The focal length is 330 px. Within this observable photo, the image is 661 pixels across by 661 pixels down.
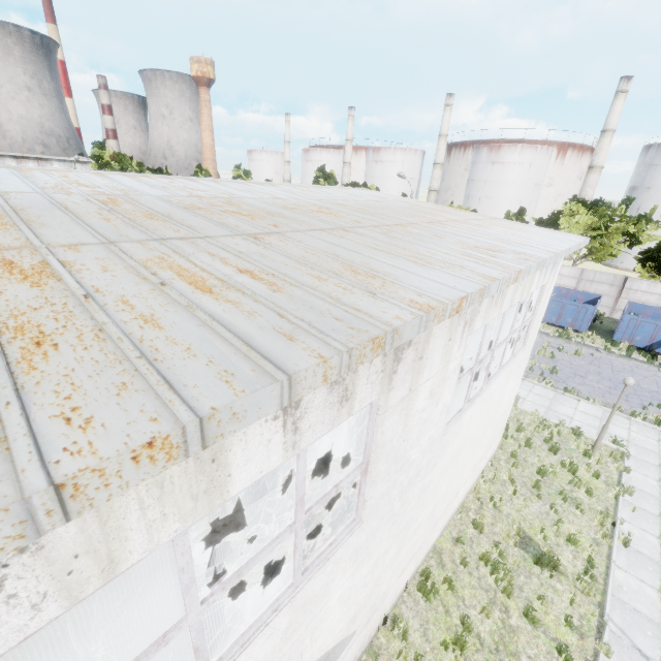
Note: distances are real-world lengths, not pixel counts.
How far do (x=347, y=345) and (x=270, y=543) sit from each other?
7.19 feet

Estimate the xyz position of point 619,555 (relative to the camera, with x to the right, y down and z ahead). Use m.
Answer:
(8.20, 6.38, 9.38)

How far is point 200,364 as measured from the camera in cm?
175

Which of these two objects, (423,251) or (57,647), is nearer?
(423,251)

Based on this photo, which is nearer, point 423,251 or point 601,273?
point 423,251

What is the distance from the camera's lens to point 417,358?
4051mm

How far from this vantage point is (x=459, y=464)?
8148 mm

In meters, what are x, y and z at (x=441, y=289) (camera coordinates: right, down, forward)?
(1.16, -0.42, 3.44)

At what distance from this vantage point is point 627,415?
1539cm

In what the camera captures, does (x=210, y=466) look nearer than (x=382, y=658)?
Yes

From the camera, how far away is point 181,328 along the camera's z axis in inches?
79.9

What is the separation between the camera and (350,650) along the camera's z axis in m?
6.15

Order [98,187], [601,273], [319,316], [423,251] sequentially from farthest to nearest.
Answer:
[601,273], [98,187], [423,251], [319,316]

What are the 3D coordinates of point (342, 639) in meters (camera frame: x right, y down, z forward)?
(0.20, 5.17, 5.53)

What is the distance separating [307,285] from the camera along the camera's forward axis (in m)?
2.99

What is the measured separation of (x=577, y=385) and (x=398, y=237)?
58.7 ft

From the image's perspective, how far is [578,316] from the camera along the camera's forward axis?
2464 cm

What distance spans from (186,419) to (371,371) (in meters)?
2.13

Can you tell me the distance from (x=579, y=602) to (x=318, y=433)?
33.1 feet

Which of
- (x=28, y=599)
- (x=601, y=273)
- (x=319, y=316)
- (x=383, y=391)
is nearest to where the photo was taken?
(x=28, y=599)

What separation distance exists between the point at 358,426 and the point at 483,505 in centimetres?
508

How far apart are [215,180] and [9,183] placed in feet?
16.2

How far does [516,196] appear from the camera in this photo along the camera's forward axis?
57.9 meters
